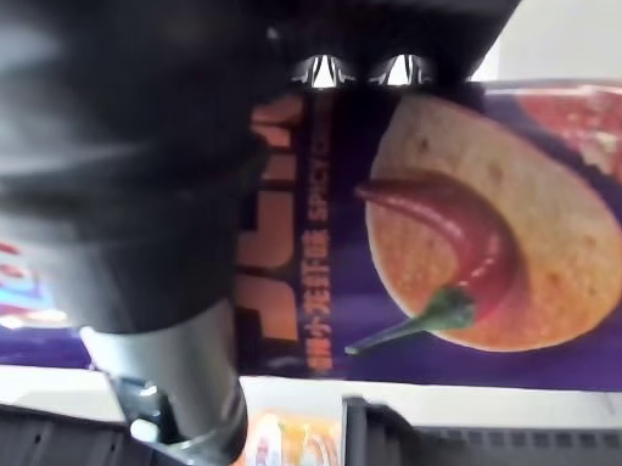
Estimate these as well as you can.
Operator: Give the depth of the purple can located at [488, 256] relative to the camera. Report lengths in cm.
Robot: About 7.4 cm.
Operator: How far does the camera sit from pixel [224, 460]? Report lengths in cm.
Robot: About 8.3 cm.
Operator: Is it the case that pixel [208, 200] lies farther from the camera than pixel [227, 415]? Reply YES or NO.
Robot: NO.
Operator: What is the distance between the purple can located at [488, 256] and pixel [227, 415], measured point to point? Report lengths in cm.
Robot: About 6.3 cm.
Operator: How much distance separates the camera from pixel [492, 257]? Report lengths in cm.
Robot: About 7.4 cm.
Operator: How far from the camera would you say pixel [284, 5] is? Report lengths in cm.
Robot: About 5.9 cm.
